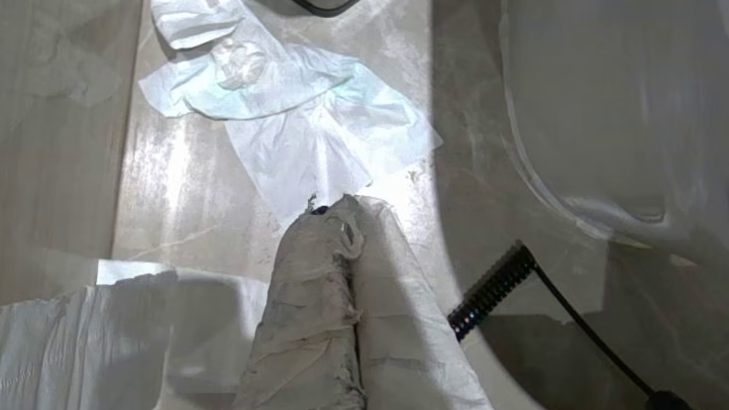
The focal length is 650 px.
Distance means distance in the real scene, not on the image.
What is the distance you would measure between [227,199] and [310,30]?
0.170m

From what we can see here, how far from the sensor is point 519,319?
608 mm

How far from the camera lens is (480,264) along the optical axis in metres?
0.606

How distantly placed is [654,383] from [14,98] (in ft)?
1.913

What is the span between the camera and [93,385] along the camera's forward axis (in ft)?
0.791

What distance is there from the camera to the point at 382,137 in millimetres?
597

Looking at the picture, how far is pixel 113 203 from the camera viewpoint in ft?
1.791

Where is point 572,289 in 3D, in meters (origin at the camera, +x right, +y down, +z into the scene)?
(0.189, 0.079, 0.616)

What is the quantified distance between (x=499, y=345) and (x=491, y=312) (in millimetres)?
31

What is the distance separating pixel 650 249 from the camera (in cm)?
62.3

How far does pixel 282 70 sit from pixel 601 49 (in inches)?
10.13

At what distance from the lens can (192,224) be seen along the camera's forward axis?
1.852 ft

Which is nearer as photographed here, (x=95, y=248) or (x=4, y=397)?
(x=4, y=397)

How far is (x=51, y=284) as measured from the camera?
1.391 ft

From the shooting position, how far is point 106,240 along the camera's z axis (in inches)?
21.12

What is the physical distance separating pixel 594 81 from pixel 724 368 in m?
0.328

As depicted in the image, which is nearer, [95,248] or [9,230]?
[9,230]

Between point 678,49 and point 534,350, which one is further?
point 534,350

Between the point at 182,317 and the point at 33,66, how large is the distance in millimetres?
270

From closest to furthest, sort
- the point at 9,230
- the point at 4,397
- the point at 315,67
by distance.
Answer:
the point at 4,397 < the point at 9,230 < the point at 315,67

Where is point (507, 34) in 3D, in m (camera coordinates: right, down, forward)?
(0.125, -0.152, 0.613)

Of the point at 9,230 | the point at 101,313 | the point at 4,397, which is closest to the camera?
the point at 4,397

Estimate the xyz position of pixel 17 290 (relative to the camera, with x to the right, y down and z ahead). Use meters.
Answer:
(-0.213, 0.052, 0.370)
